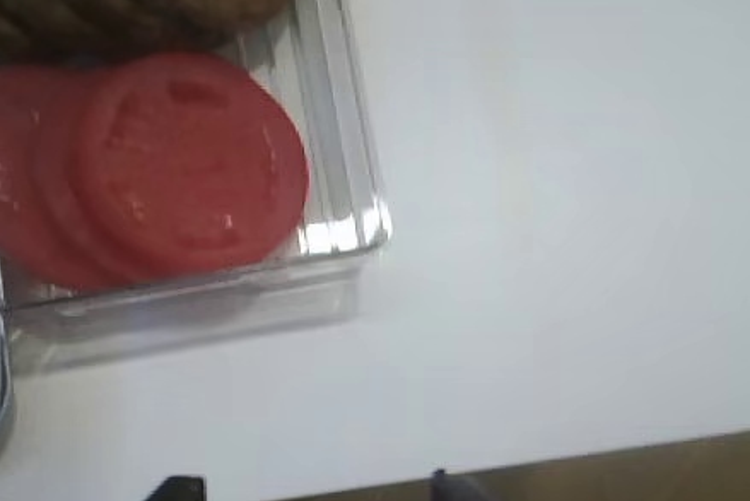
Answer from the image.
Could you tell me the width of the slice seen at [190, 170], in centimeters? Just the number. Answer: 7.7
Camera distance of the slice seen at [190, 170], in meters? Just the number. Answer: 0.283
